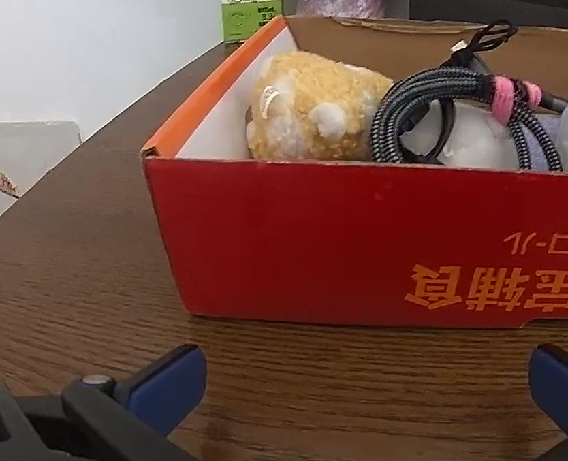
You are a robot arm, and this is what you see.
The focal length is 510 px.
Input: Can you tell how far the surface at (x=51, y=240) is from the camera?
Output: 264 millimetres.
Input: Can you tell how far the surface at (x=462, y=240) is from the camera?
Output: 155 millimetres.
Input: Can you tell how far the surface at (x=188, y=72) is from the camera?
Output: 496 millimetres.
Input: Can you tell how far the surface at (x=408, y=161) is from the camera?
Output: 215 millimetres.
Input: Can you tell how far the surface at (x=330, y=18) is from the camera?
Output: 341 millimetres.
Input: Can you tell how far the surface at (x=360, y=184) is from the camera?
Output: 150 millimetres.
